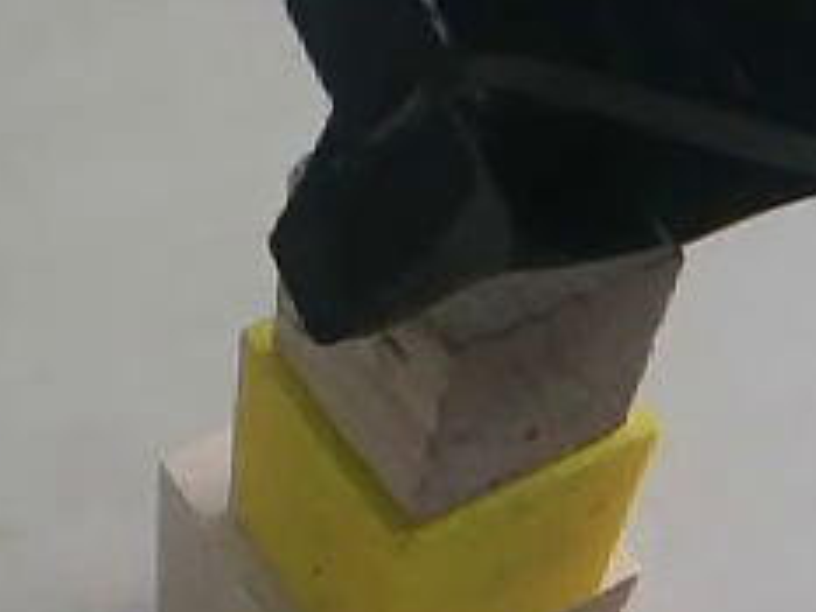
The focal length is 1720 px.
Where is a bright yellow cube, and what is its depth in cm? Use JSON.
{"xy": [411, 603], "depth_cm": 32.6}
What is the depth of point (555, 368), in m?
0.29
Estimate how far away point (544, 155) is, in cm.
24.3
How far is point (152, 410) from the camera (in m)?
0.50
